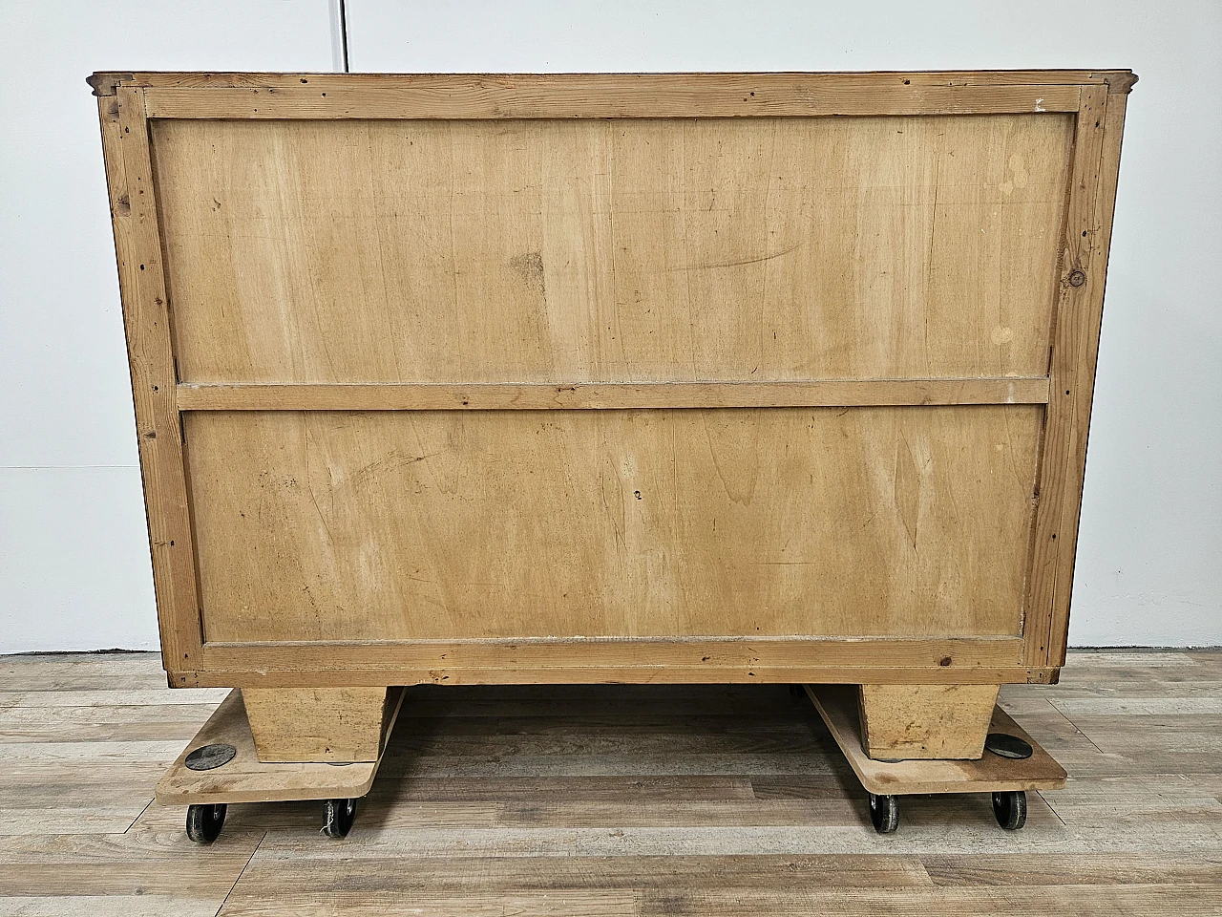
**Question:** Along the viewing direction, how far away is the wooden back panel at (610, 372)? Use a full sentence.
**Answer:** In camera coordinates, the wooden back panel at (610, 372) has a depth of 55.7 inches.

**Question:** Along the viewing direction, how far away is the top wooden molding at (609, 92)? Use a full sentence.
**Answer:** In camera coordinates, the top wooden molding at (609, 92) has a depth of 52.5 inches.

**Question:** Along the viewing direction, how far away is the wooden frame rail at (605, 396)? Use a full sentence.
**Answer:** In camera coordinates, the wooden frame rail at (605, 396) has a depth of 55.4 inches.

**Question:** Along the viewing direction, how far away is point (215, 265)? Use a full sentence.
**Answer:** In camera coordinates, point (215, 265) has a depth of 54.3 inches.

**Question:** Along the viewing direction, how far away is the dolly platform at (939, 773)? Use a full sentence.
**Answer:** In camera coordinates, the dolly platform at (939, 773) has a depth of 59.0 inches.

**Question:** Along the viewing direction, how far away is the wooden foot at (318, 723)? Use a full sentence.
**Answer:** In camera coordinates, the wooden foot at (318, 723) has a depth of 59.5 inches.

